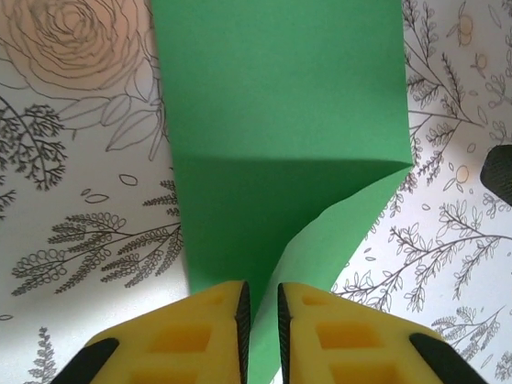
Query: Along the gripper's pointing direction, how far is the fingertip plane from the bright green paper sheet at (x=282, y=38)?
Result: 61mm
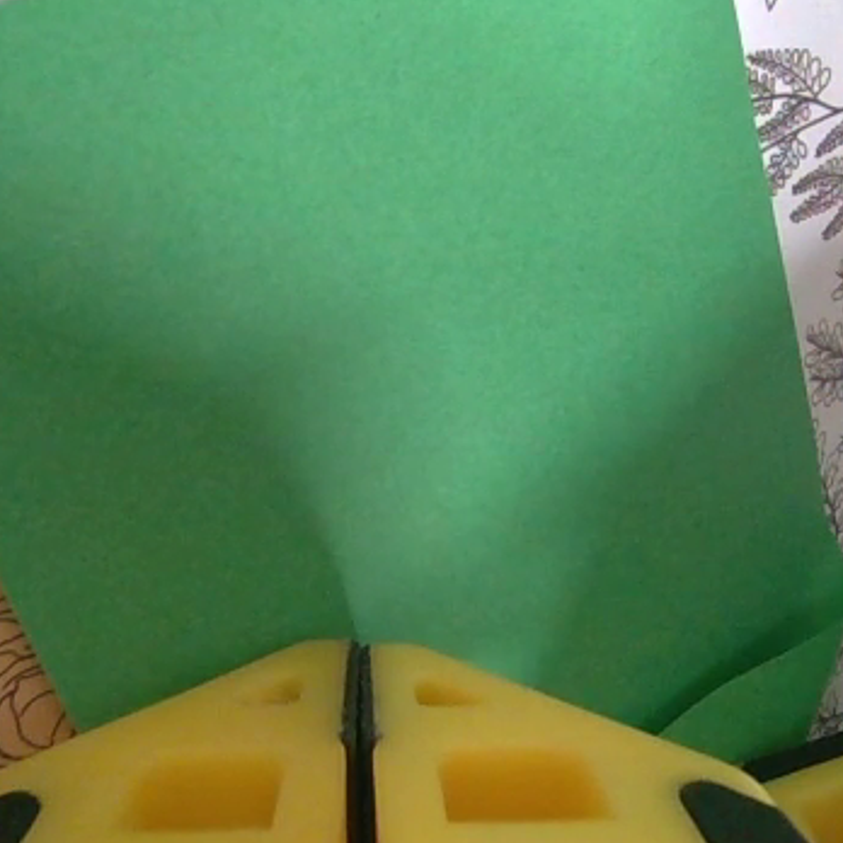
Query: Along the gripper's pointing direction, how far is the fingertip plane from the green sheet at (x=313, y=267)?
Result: 10mm
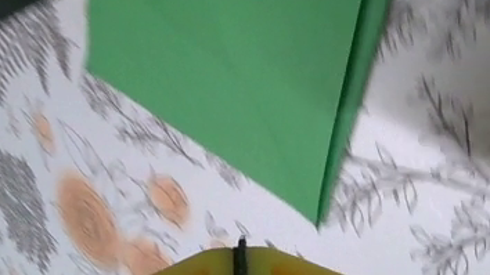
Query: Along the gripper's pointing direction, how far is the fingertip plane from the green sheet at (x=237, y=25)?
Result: 60mm
